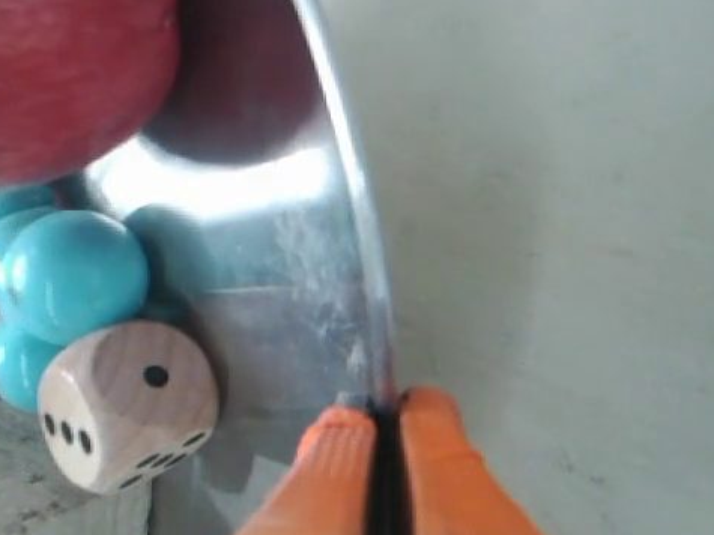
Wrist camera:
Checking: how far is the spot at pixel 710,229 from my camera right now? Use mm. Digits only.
152
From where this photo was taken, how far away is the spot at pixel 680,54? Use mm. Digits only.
154
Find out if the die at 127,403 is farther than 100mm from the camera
Yes
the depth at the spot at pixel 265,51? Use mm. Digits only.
130
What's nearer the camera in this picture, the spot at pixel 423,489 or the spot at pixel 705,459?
spot at pixel 423,489
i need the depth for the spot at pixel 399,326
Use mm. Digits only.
213
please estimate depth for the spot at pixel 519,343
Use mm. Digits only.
186
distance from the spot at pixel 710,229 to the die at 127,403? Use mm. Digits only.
125
